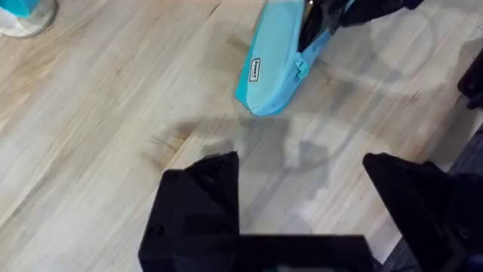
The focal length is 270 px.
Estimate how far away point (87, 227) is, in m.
0.411
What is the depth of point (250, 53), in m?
0.399
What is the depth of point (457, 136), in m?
0.439
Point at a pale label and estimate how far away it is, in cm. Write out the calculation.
Pixel: (257, 68)
Edges: (253, 81), (256, 57)
Apparent size = sqrt((256 - 253)**2 + (81 - 57)**2) = 24 px
Actual size ~ 3.3 cm
Depth = focal length * actual size / apparent size = 270 * 3.3 / 24 = 37.1 cm
